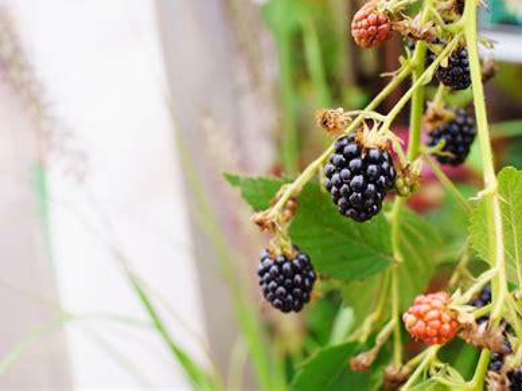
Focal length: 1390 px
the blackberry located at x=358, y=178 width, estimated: 0.018 meters
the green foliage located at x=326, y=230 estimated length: 0.058 meters
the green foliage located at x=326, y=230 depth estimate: 0.443 meters
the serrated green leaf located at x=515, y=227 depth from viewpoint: 0.368 meters
